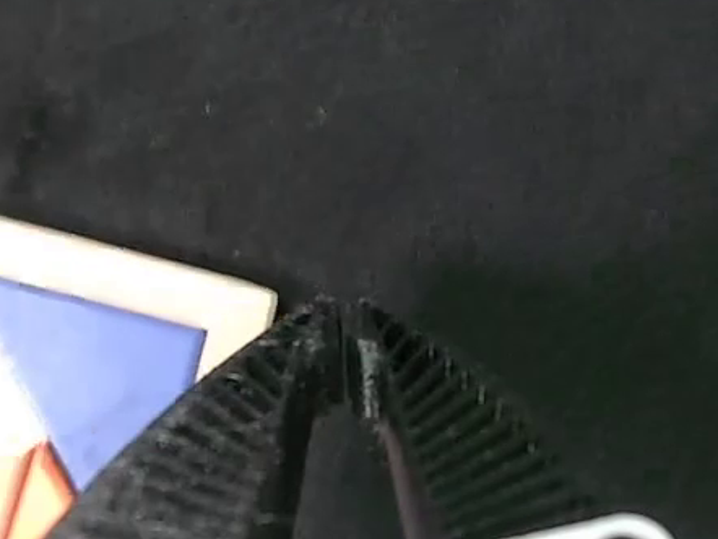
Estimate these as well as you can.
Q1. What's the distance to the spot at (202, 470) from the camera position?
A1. Somewhere near 94 millimetres.

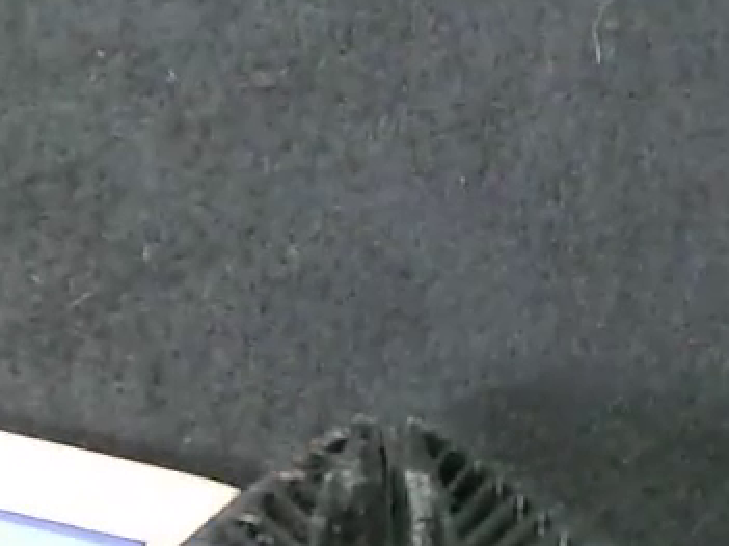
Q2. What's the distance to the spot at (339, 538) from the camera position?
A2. Somewhere near 111 millimetres.

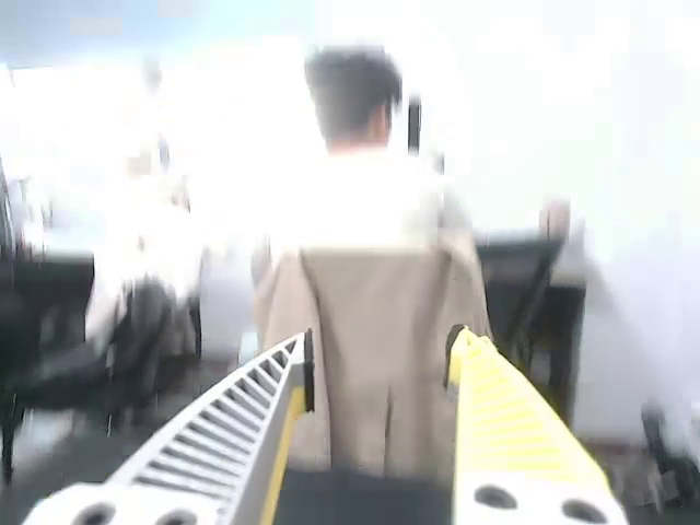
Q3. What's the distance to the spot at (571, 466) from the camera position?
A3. Somewhere near 79 millimetres.

